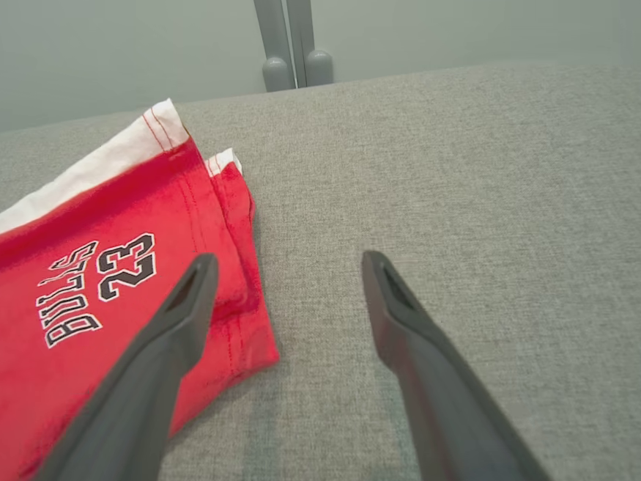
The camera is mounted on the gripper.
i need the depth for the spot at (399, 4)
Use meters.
0.493 meters or so.

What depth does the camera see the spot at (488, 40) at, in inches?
I'd say 21.4 inches.

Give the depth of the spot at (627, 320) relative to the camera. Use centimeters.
Somewhere near 16.1 centimeters.

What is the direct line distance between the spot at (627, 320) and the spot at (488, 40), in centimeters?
Just about 51.3 centimeters.

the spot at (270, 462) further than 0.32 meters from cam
No.

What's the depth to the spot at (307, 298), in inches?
Close to 6.8 inches.

